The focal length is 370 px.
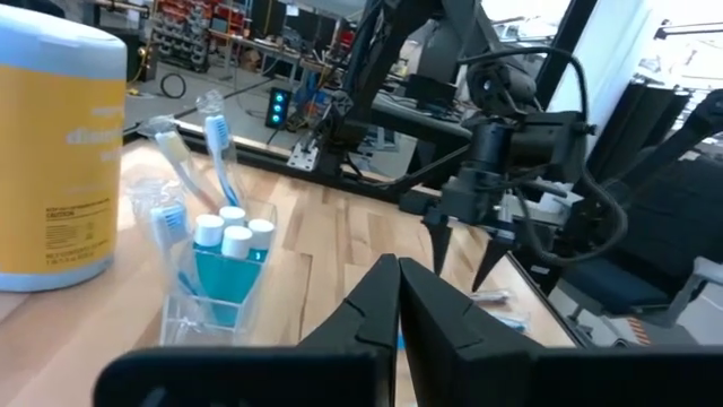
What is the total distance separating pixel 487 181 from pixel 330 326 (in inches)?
13.06

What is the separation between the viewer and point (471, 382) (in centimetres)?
5.2

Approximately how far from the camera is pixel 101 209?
26.7 centimetres

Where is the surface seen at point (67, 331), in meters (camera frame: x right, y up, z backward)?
(-0.204, -0.087, -0.248)

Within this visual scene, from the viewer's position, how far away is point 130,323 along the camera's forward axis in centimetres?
26.7

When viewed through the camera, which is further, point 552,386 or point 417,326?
point 417,326

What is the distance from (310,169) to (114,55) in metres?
0.364

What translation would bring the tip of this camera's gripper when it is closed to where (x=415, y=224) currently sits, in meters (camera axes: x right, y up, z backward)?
(0.065, -0.010, -0.441)

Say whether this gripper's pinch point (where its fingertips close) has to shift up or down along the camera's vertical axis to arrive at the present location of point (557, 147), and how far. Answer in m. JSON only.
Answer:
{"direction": "up", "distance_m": 0.074}

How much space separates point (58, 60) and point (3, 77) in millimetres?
27

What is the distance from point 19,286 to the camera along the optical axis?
257 mm

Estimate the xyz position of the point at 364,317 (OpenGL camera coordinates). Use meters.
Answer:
(0.000, -0.021, -0.068)

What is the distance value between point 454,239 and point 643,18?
3487 mm

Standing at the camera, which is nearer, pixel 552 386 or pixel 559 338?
pixel 552 386

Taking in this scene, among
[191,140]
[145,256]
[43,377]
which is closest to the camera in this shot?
[43,377]

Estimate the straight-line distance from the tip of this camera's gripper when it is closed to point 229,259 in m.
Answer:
0.175

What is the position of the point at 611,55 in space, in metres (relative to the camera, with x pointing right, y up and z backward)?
(2.064, 1.244, -3.021)

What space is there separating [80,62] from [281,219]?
0.263 metres

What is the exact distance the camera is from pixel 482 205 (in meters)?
0.368

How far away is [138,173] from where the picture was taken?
438 mm

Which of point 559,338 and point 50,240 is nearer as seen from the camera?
point 50,240

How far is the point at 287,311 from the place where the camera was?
32.5 centimetres

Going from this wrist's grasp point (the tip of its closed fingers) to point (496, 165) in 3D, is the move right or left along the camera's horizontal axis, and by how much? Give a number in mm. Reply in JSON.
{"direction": "right", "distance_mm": 124}

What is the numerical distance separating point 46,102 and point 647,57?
3907 mm

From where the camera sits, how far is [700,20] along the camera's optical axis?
9.048 ft

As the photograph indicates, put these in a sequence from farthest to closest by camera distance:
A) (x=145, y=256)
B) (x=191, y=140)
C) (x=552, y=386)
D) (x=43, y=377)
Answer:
(x=191, y=140) > (x=145, y=256) > (x=43, y=377) > (x=552, y=386)

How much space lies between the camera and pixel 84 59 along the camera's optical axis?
0.719 feet
